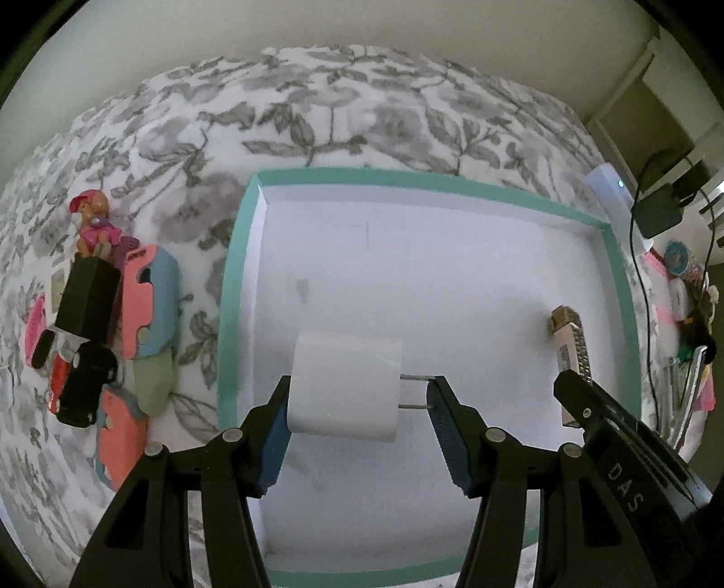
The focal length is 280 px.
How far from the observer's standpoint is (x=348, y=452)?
0.14 metres

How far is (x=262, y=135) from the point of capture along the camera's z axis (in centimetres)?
17.9

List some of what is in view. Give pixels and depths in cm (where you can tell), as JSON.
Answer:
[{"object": "white plug adapter", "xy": [346, 391], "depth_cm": 9.4}, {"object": "lighter", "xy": [571, 351], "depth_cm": 13.4}, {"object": "black toy car", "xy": [86, 385]}, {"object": "black block", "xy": [88, 299]}]

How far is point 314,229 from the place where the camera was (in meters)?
0.16

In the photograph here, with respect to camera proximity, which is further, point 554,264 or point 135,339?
point 554,264

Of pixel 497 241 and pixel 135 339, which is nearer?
pixel 135 339

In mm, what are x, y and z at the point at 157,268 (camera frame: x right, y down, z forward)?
(-122, -25, 133)

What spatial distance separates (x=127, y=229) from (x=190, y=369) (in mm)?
130

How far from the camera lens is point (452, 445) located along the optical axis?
81 mm

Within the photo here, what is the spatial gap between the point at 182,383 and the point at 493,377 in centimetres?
18.6

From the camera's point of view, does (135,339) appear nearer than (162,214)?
Yes

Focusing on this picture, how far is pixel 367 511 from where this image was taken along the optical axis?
0.13m

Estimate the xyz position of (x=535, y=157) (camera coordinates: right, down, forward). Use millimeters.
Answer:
(176, -154, 207)

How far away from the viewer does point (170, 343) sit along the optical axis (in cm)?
13.1

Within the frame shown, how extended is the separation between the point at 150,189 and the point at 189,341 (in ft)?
0.46

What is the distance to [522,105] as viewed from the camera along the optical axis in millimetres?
241

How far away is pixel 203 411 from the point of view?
134mm

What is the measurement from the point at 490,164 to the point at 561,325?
146mm
